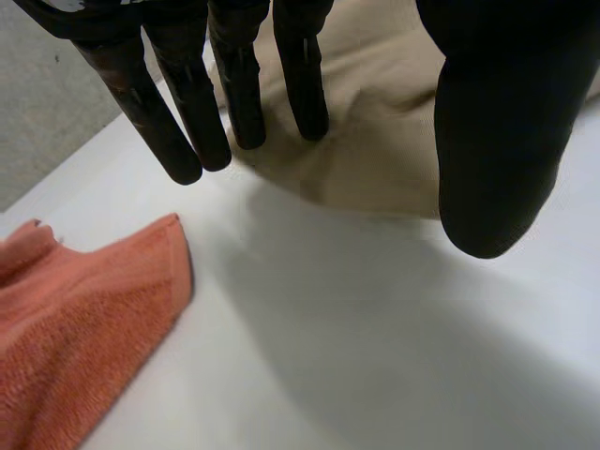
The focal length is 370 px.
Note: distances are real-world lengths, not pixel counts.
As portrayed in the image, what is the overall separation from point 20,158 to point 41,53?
0.147 metres

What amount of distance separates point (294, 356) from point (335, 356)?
1.8cm

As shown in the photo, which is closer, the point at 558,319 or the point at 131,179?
the point at 558,319

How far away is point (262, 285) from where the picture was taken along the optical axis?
0.184 meters

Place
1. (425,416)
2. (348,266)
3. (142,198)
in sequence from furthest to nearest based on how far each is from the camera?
1. (142,198)
2. (348,266)
3. (425,416)

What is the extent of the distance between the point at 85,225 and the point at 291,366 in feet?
0.918

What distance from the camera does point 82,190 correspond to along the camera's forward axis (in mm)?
414

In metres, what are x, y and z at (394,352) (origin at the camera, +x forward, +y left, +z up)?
(0.138, -0.035, -0.046)

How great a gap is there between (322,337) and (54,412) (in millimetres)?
131

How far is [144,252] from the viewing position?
0.753ft

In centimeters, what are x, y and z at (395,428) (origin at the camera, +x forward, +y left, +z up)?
(12.3, -3.2, -6.7)

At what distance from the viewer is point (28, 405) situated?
16.7cm

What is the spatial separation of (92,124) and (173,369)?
0.502 metres

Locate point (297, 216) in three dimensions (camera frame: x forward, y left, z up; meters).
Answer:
(0.204, 0.002, 0.007)

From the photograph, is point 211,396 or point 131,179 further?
point 131,179

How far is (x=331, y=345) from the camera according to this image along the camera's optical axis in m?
0.149

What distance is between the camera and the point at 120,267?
22.1 centimetres

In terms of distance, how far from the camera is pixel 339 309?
15.8cm

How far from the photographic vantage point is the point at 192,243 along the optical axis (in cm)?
23.3

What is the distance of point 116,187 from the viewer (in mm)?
368

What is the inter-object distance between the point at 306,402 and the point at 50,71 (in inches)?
22.35

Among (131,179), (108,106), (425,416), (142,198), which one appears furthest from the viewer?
(108,106)

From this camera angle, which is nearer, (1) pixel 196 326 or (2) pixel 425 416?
(2) pixel 425 416
